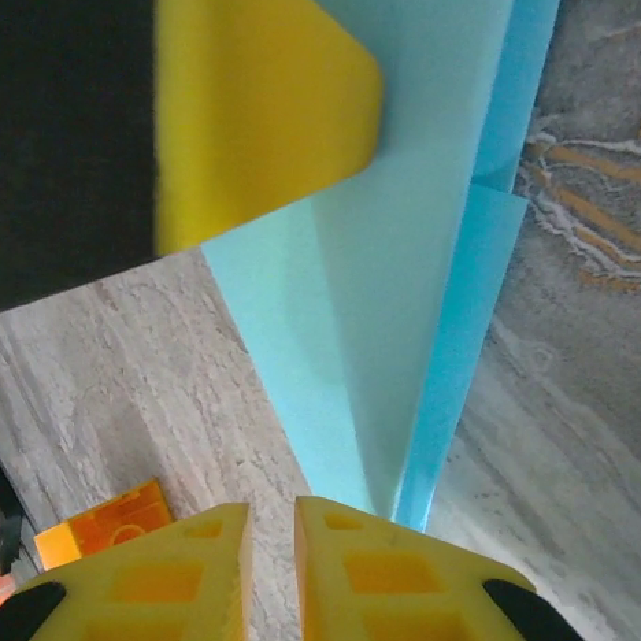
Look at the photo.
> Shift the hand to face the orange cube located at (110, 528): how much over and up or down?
Left 4.9cm, down 5.4cm
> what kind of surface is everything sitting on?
a grey marble or stone-look surface
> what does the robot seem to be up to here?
probably picking up or moving objects
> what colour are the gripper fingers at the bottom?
yellow
